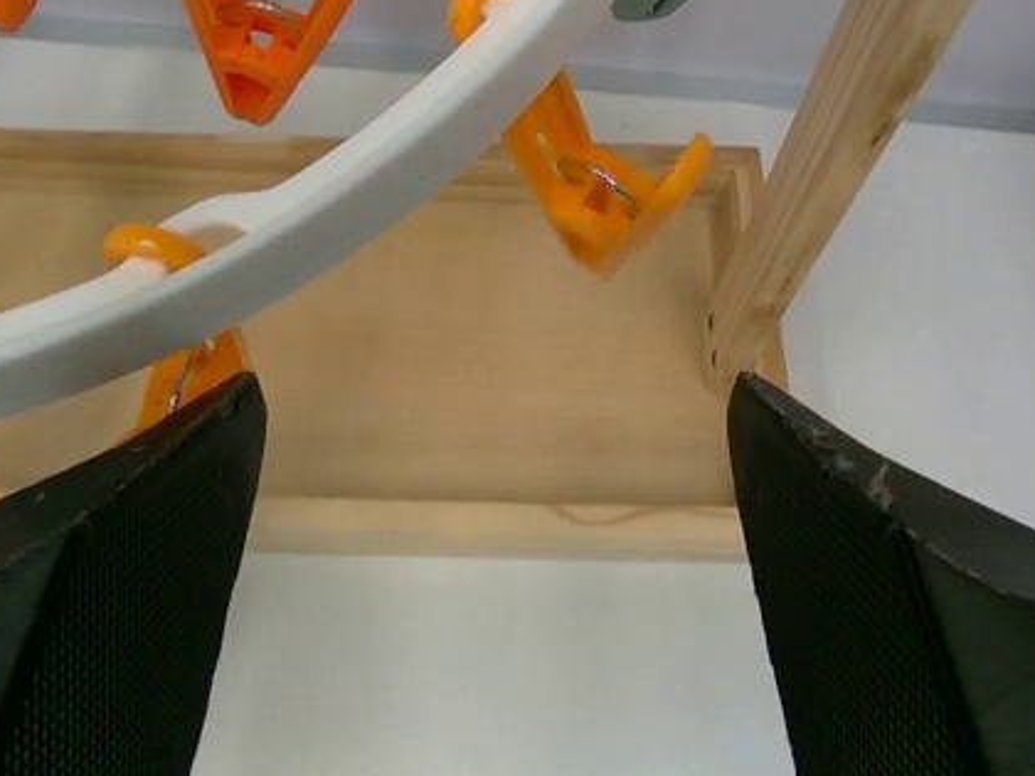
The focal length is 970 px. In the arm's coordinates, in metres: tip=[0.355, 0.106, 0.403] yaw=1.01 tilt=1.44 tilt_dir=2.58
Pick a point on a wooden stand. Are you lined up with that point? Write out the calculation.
Wooden stand: pixel (469, 375)
Where the gripper would land if lowered straight down: (492, 719)
Error right in the image ~ -0.015 m
Error up in the image ~ 0.182 m
Image right, in the arm's axes = (cos(yaw), sin(yaw)) = (cos(1.01), sin(1.01)) = (0.532, 0.847)
Image up, in the arm's axes = (-sin(yaw), cos(yaw)) = (-0.847, 0.532)
Move = error right * image right + error up * image up = -0.015 * (0.532, 0.847) + 0.182 * (-0.847, 0.532) = (-0.162, 0.084) m
Target = tip + move = (0.355, 0.106) + (-0.162, 0.084) = (0.193, 0.190) m
Length of the move = sqrt((-0.162)**2 + 0.084**2) = 0.182 m
Lined up (within 0.02 m)? 0.182 >= 0.02, so no
